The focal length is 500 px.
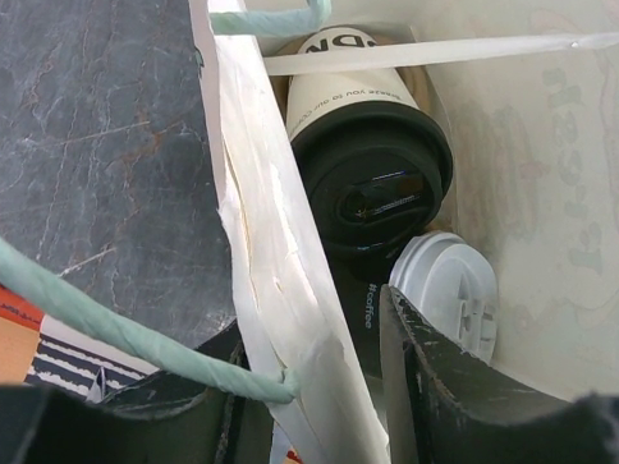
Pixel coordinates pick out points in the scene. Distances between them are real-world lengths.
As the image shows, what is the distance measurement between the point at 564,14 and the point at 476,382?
6.04 inches

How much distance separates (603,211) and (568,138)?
0.105ft

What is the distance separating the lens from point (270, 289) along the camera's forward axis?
0.108 metres

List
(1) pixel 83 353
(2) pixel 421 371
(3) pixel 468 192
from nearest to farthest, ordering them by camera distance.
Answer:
(2) pixel 421 371, (3) pixel 468 192, (1) pixel 83 353

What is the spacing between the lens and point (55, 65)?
343 mm

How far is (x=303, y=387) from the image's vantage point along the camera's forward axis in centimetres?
10.6

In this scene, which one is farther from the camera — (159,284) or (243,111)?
(159,284)

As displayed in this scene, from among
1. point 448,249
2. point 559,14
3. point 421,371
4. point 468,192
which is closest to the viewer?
point 421,371

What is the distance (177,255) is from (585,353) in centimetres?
25.8

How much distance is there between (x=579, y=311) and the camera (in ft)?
0.657

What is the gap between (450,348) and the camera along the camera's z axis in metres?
0.097

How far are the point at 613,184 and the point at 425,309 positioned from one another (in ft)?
0.318

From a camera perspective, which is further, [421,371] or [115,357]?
[115,357]

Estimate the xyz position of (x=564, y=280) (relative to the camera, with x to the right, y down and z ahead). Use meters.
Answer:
(0.110, 0.021, 0.209)

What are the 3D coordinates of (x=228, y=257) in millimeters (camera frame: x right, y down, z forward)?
(-56, 18, 355)

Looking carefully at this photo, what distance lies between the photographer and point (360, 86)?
24.1cm

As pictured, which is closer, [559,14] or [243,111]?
[243,111]

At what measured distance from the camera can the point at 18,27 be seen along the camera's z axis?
1.118 ft

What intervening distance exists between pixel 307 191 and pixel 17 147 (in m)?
0.229

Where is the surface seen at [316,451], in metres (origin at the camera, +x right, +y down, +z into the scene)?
(0.002, 0.048, 0.109)

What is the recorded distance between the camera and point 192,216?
35.3 centimetres

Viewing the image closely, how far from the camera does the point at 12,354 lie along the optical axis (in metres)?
0.339

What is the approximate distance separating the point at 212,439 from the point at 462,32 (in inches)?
9.03
